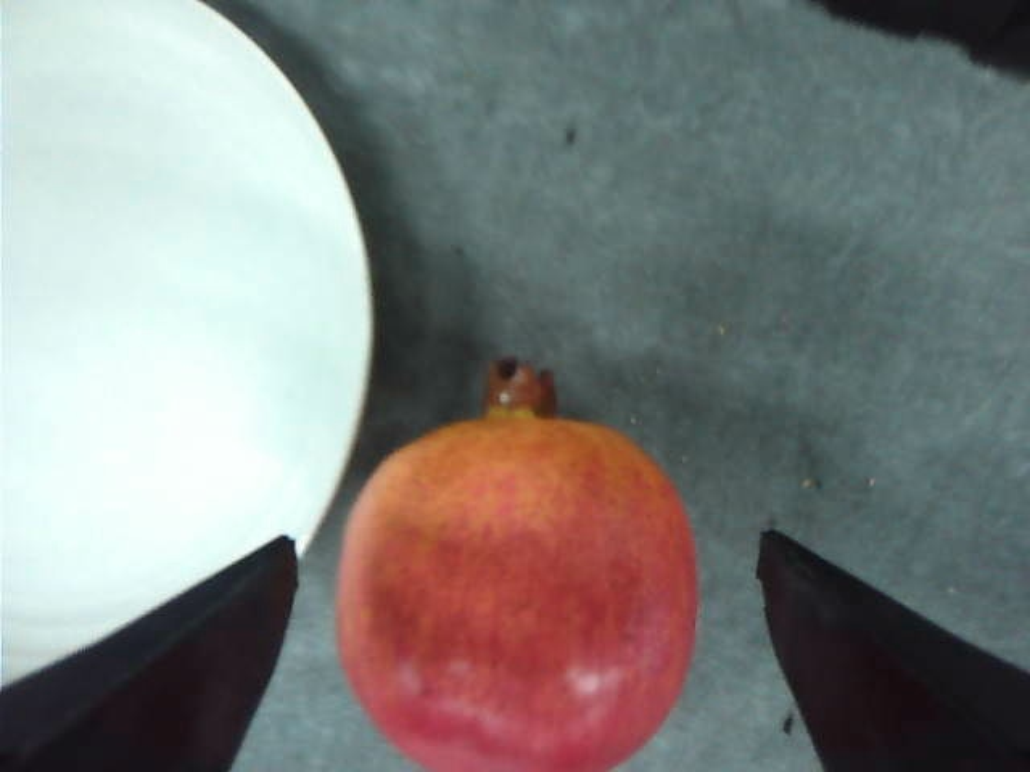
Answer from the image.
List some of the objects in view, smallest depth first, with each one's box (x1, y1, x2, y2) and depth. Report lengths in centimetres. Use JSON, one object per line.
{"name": "red pomegranate", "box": [336, 359, 697, 772], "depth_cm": 12.5}
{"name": "white plate", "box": [2, 0, 372, 680], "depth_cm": 20.7}

